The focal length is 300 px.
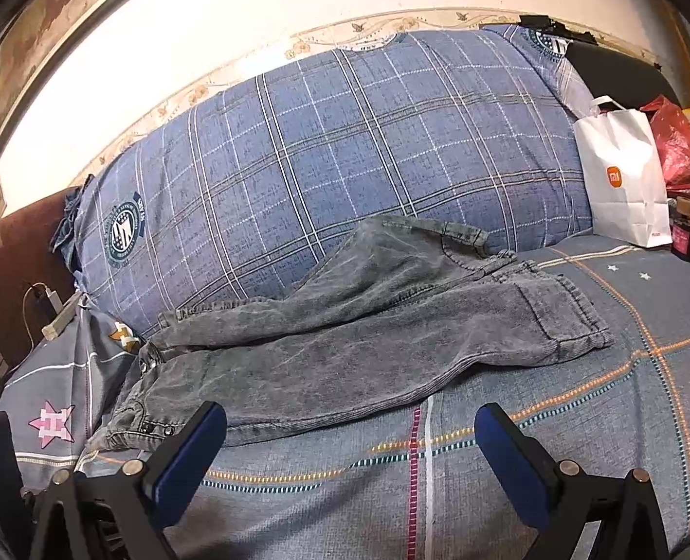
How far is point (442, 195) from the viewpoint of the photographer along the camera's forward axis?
17.51 inches

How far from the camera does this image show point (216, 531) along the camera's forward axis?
15.2 cm

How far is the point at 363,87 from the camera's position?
448 millimetres

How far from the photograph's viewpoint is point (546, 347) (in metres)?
0.202

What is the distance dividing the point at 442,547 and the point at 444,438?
8.1cm

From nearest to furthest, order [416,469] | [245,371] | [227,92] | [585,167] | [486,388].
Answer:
1. [416,469]
2. [486,388]
3. [245,371]
4. [585,167]
5. [227,92]

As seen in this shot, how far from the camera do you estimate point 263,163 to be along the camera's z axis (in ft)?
1.574

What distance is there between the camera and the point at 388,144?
45.1 centimetres

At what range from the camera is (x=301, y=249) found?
1.592 feet

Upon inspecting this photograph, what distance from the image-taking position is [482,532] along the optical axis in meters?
0.115

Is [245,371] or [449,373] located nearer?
[449,373]

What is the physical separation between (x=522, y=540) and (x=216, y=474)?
9.57 inches

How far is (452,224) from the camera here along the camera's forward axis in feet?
1.380

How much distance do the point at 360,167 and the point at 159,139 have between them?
0.445 meters

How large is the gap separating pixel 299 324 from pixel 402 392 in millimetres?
171

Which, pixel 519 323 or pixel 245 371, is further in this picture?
pixel 245 371

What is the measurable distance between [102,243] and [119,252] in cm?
7.4

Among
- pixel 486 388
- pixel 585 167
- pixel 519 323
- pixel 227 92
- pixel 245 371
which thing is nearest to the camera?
pixel 486 388

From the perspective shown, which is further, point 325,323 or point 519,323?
point 325,323

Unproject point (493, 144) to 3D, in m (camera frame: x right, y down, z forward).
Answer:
(0.245, -0.234, 0.423)

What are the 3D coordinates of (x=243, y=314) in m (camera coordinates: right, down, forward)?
(-0.136, 0.044, 0.383)

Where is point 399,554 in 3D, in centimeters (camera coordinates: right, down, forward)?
(3.3, 16.2, 12.0)

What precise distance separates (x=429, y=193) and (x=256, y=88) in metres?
0.382
